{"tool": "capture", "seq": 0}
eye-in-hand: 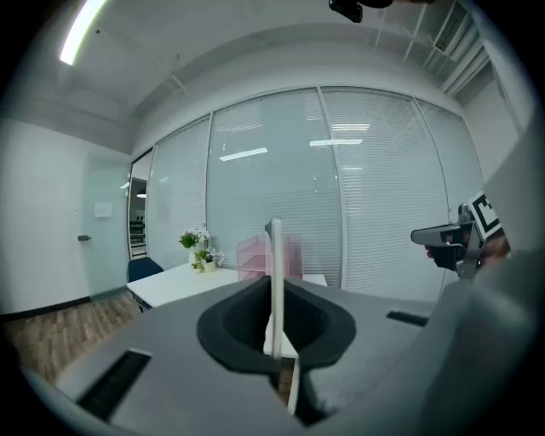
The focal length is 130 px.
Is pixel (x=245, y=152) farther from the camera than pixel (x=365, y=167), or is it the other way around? pixel (x=245, y=152)
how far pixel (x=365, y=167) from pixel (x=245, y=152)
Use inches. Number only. 38
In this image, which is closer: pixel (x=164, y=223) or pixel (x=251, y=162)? pixel (x=251, y=162)
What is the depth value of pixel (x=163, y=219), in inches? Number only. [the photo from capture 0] 48
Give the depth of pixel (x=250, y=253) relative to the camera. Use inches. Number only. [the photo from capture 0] 23
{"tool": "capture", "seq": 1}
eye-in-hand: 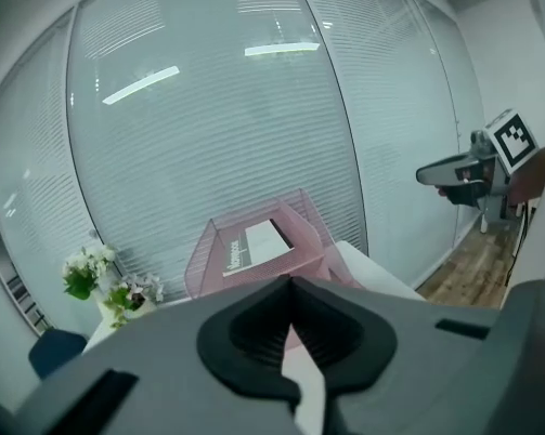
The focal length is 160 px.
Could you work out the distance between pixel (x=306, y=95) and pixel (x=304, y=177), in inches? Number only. 13
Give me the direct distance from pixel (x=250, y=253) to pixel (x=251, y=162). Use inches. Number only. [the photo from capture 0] 30
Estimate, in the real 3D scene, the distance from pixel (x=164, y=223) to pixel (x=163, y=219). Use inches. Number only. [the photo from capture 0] 2
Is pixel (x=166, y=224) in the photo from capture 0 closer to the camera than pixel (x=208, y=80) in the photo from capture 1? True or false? False
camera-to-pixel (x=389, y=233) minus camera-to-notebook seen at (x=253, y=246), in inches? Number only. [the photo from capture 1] 16
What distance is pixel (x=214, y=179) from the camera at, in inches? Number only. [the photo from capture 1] 21
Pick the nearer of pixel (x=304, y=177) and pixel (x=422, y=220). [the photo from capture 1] pixel (x=304, y=177)
